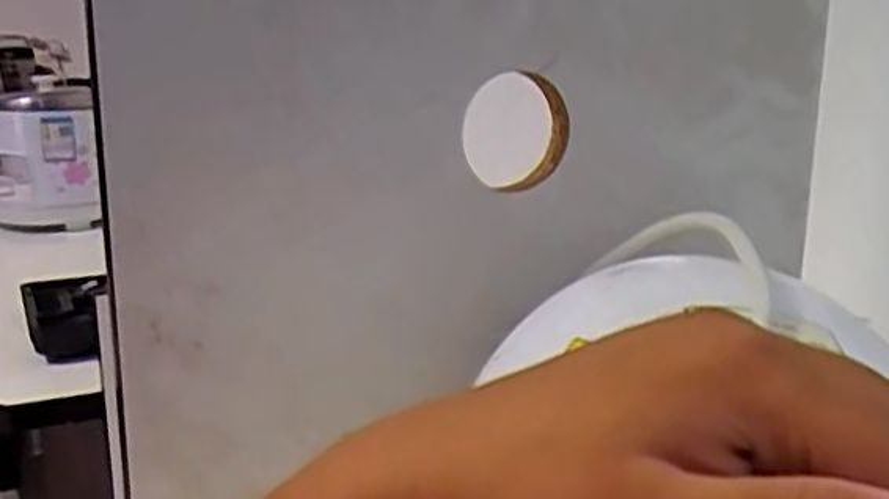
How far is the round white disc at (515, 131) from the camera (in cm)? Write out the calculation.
Opposite edges: (515, 70), (515, 192)
Actual span: about 6.0 cm
Apparent span = 192 - 70 = 122 px
Focal length: about 940 px
Depth = focal length * actual span / apparent span = 940 * 6.0 / 122 = 46.2 cm
